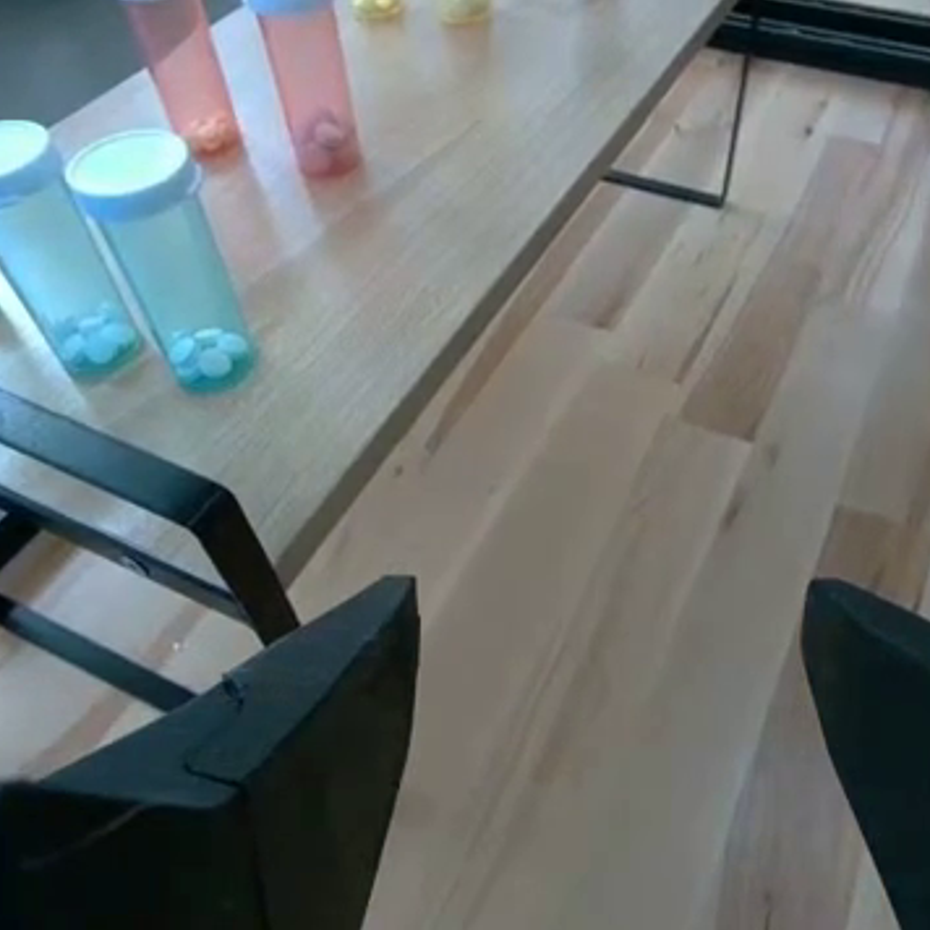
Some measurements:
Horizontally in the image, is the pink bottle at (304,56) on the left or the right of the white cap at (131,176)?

right

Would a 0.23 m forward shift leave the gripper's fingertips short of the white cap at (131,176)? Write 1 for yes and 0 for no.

0

